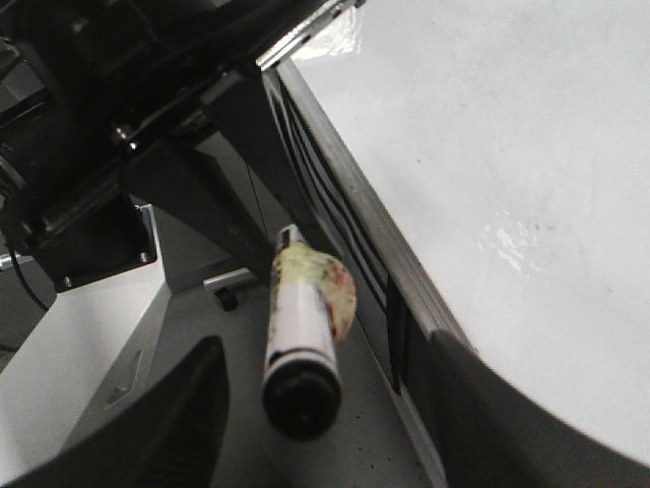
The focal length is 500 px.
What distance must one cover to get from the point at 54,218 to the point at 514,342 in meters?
0.212

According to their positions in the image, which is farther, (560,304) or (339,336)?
(560,304)

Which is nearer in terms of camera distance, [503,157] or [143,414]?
[143,414]

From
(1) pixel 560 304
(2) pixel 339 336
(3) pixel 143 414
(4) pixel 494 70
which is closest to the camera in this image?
(3) pixel 143 414

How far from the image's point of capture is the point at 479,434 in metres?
0.087

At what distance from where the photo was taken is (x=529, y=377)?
236mm

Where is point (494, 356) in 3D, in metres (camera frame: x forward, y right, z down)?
(0.251, 0.083, 0.062)

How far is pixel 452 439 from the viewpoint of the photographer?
10.3cm

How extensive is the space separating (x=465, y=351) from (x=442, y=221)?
7.86 inches

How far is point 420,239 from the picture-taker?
308mm

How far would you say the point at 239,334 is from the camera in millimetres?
1362

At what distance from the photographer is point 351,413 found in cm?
120.6

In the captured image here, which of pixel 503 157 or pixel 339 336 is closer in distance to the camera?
pixel 339 336

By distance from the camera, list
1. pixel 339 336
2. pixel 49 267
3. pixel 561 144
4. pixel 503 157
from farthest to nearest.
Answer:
pixel 49 267 → pixel 503 157 → pixel 561 144 → pixel 339 336

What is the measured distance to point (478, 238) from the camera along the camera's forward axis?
279mm

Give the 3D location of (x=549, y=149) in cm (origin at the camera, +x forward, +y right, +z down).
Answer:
(26.4, 11.7, -4.4)

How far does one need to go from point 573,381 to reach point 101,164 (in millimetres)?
215

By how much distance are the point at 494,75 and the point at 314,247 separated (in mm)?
195

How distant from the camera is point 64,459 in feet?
0.238

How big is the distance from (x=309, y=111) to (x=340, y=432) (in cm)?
94.3

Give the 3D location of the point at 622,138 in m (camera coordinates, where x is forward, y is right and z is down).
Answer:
(0.239, 0.140, -0.045)

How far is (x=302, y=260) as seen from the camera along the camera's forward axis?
0.513 ft

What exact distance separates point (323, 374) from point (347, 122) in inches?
12.81
